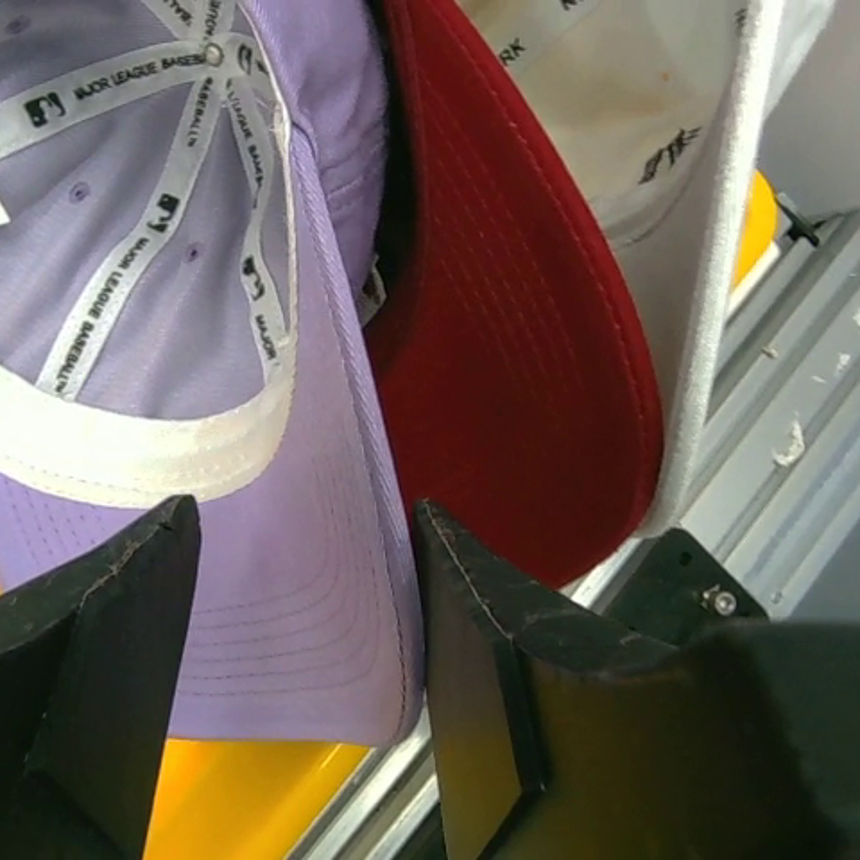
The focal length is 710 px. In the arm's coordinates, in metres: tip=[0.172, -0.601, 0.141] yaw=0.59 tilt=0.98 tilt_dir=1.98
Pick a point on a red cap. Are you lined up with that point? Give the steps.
Red cap: pixel (520, 359)
Going straight down, the gripper lands at: (301, 515)
Gap right in the image ≈ 0.045 m
Gap up in the image ≈ 0.033 m
Image right, in the arm's axes = (cos(yaw), sin(yaw)) = (cos(0.59), sin(0.59)) = (0.831, 0.556)
Image up, in the arm's axes = (-sin(yaw), cos(yaw)) = (-0.556, 0.831)
Move = gap right × image right + gap up × image up = 0.045 × (0.831, 0.556) + 0.033 × (-0.556, 0.831) = (0.019, 0.052) m
Target = tip + move = (0.172, -0.601) + (0.019, 0.052) = (0.191, -0.549) m
Distance to move = √(0.019² + 0.052²) = 0.055 m
Lined up (within 0.02 m)? 0.055 ≥ 0.02, so no
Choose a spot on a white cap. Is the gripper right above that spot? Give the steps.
White cap: pixel (610, 108)
Going straight down, the gripper lands at: (301, 515)
Gap right in the image ≈ 0.114 m
Gap up in the image ≈ 0.131 m
Image right, in the arm's axes = (cos(yaw), sin(yaw)) = (cos(0.59), sin(0.59)) = (0.831, 0.556)
Image up, in the arm's axes = (-sin(yaw), cos(yaw)) = (-0.556, 0.831)
Move = gap right × image right + gap up × image up = 0.114 × (0.831, 0.556) + 0.131 × (-0.556, 0.831) = (0.022, 0.172) m
Target = tip + move = (0.172, -0.601) + (0.022, 0.172) = (0.194, -0.429) m
Distance to move = √(0.022² + 0.172²) = 0.173 m
Lined up (within 0.02 m)? 0.173 ≥ 0.02, so no
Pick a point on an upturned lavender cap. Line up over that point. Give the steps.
Upturned lavender cap: pixel (162, 269)
Going straight down, the gripper lands at: (301, 515)
Gap right in the image ≈ -0.028 m
Gap up in the image ≈ 0.077 m
Image right, in the arm's axes = (cos(yaw), sin(yaw)) = (cos(0.59), sin(0.59)) = (0.831, 0.556)
Image up, in the arm's axes = (-sin(yaw), cos(yaw)) = (-0.556, 0.831)
Move = gap right × image right + gap up × image up = -0.028 × (0.831, 0.556) + 0.077 × (-0.556, 0.831) = (-0.066, 0.048) m
Target = tip + move = (0.172, -0.601) + (-0.066, 0.048) = (0.106, -0.553) m
Distance to move = √((-0.066)² + 0.048²) = 0.082 m
Already lined up (within 0.02 m)? 0.082 ≥ 0.02, so no
